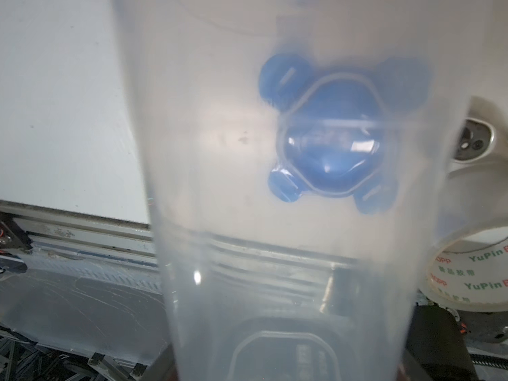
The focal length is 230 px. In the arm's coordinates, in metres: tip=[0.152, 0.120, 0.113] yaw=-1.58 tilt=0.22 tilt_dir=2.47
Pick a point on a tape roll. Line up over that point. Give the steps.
Tape roll: pixel (506, 264)
Where the gripper would land: (300, 189)
Error right in the picture: about 0.157 m
Error up in the picture: about -0.040 m
Picture right, in the arm's axes = (cos(yaw), sin(yaw)) = (cos(-1.58), sin(-1.58)) = (-0.009, -1.000)
Picture up, in the arm's axes = (-sin(yaw), cos(yaw)) = (1.000, -0.009)
Move = error right * picture right + error up * picture up = 0.157 * (-0.009, -1.000) + (-0.040) * (1.000, -0.009) = (-0.041, -0.157) m
New position = tip + move = (0.152, 0.120) + (-0.041, -0.157) = (0.111, -0.037) m
Length of the move = sqrt((-0.041)^2 + (-0.157)^2) = 0.162 m
Lined up before the move (within 0.02 m)? 0.162 >= 0.02, so no
